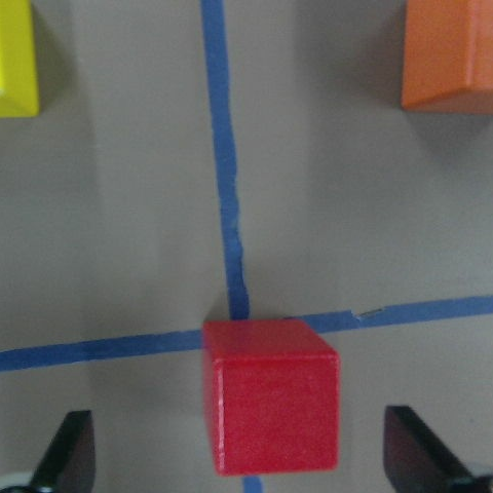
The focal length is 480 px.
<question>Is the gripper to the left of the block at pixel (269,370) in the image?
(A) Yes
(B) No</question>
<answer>A</answer>
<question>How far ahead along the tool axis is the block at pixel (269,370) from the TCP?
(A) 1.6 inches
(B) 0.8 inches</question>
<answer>B</answer>
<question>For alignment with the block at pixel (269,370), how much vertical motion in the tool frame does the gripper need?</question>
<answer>0.4 inches up.</answer>
